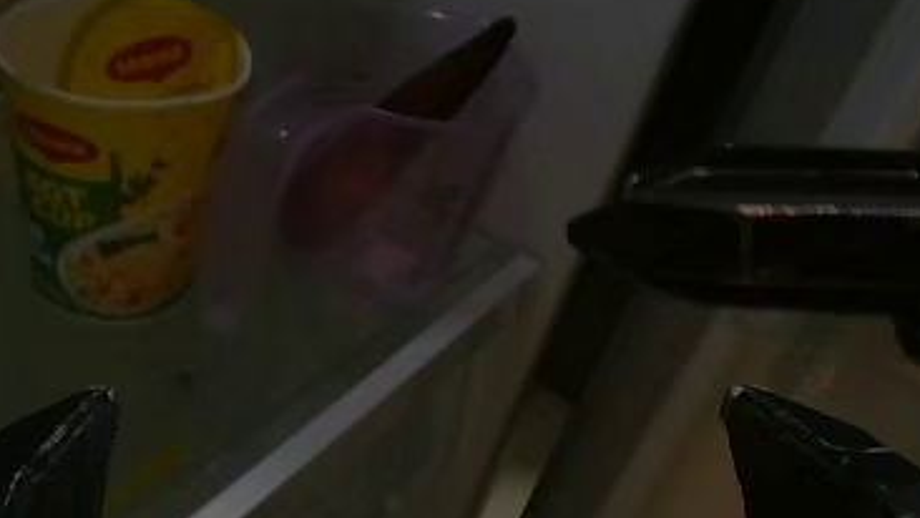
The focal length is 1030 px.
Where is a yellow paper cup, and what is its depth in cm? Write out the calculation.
Position in the image: (114, 172)
Edges: (8, 127), (206, 184)
Apparent size = sqrt((206 - 8)**2 + (184 - 127)**2) = 206 px
Physical size ~ 7.4 cm
Depth = focal length * physical size / apparent size = 1030 * 7.4 / 206 = 37.0 cm
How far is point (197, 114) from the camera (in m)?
0.36
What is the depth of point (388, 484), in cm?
61.6
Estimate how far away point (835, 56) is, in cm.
41.1
